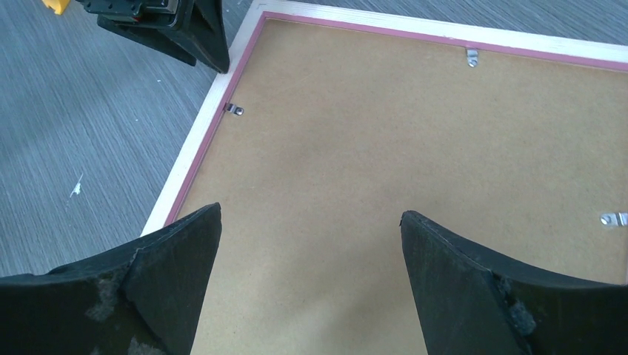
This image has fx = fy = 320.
What's the length of the vector from point (479, 211) to the backing board @ (355, 148), in millimetres? Use a full sentence.
The straight-line distance between point (479, 211) and the backing board @ (355, 148) is 100 millimeters.
How far back from the lens is point (437, 220), in millimetres? Use a full sentence.
As far as I can tell, point (437, 220) is 224 millimeters from the camera.
How far is point (606, 127) from me, looking through this camera, in millimetres? Use a full sentence.
The camera is separated from point (606, 127) by 225 millimeters.
Estimate the distance from the camera to the backing board @ (355, 148). [millimetres] Use a full sentence.
The backing board @ (355, 148) sits 255 millimeters from the camera.
Could you tell me how far apart point (335, 181) and point (290, 67) really are, in millimetres? Use a full sentence.
Between point (335, 181) and point (290, 67), the distance is 117 millimeters.
What's the camera's distance to point (105, 103), in millimetres? Use a full sentence.
Measured from the camera, point (105, 103) is 322 millimeters away.
Is point (335, 181) more distant from the camera than 500 millimeters?
No
